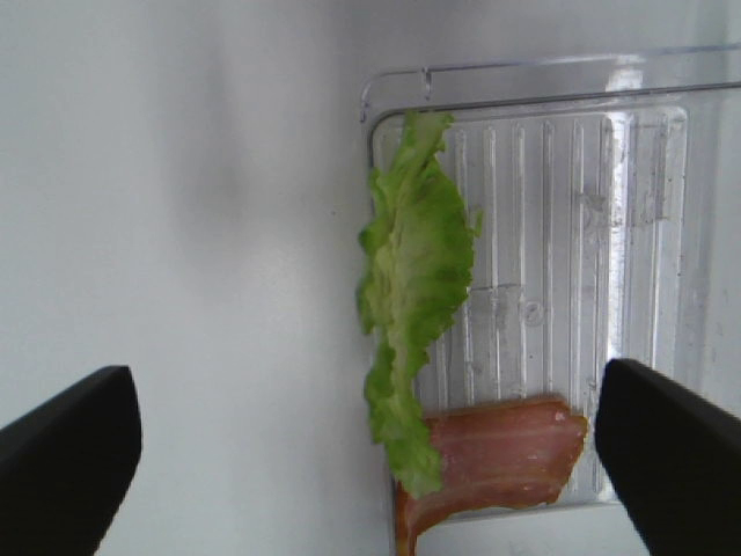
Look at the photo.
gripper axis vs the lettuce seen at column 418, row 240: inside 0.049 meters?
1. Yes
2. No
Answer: 1
